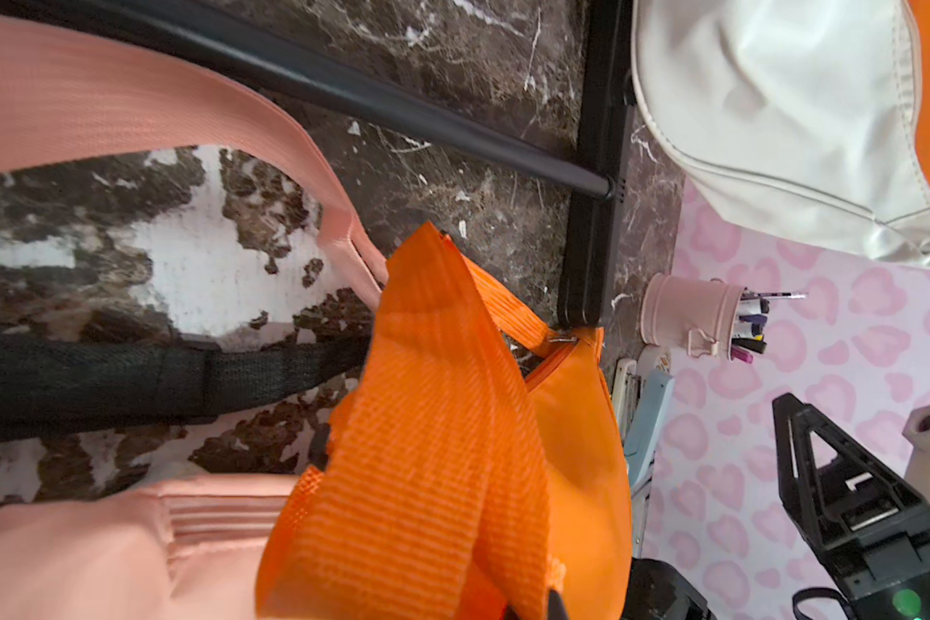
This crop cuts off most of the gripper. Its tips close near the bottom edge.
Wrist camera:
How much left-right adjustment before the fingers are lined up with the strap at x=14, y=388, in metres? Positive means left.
0.15
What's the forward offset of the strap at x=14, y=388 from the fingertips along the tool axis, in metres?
0.06
